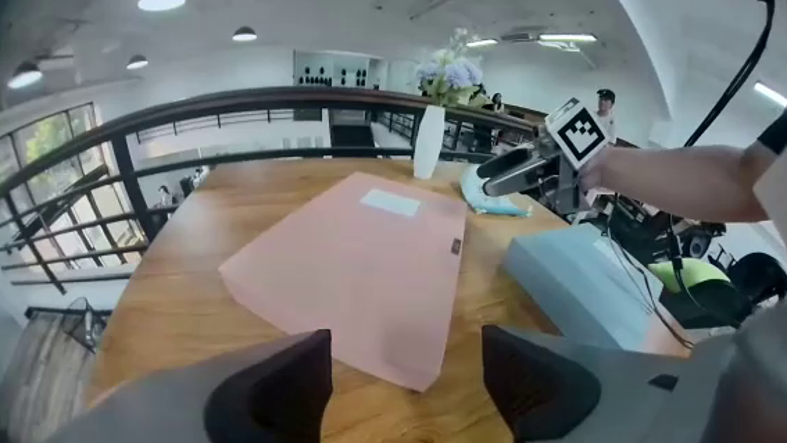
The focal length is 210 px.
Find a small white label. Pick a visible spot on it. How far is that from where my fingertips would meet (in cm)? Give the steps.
Where the fingertips would meet: pixel (422, 324), depth ~ 11.0 cm
Small white label: pixel (381, 199), depth ~ 34.2 cm
Forward = object depth - fingertip depth = 34.2 - 11.0 = 23.2 cm
Right of the fingertips ~ -5.2 cm
Down from the fingertips ~ -10.2 cm
Total distance = sqrt(forward**2 + right**2 + down**2) = sqrt(23.2**2 + (-5.2)**2 + (-10.2)**2) = 25.9 cm
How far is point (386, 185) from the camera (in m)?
0.391
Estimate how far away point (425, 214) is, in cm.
32.4
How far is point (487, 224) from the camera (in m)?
0.458
